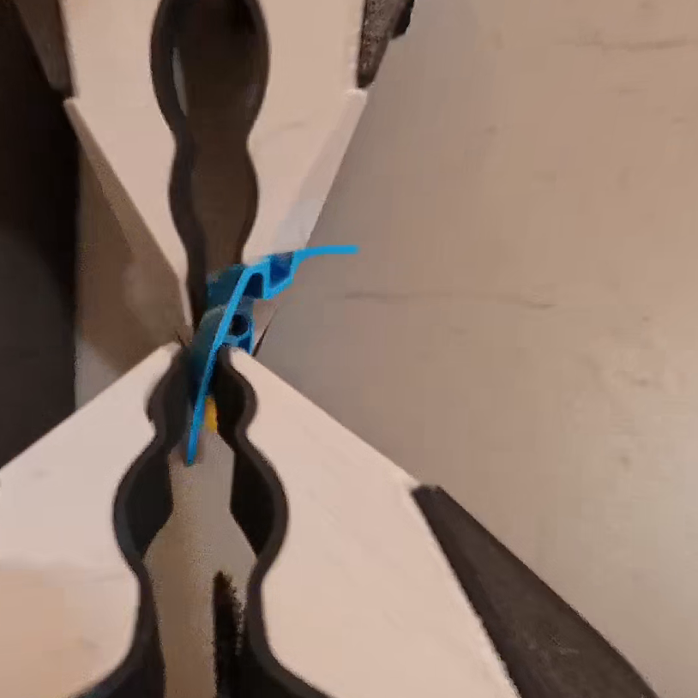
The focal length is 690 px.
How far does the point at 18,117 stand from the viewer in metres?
0.21

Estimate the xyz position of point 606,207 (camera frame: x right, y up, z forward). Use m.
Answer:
(0.069, 0.038, 0.221)

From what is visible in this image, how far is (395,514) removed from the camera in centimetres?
9.2

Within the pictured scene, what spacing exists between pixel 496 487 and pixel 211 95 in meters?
0.15

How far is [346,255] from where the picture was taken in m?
0.22

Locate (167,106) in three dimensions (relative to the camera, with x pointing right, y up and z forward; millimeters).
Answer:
(-41, 53, 153)

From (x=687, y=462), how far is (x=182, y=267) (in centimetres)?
13.9

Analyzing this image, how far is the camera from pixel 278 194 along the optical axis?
15.4 centimetres

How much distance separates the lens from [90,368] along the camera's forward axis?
205 millimetres

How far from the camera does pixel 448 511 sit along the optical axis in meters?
0.09

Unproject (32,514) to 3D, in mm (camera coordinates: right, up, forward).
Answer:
(-41, -21, 82)

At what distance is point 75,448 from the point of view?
0.10m

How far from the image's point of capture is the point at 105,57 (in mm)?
144

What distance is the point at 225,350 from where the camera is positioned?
130mm
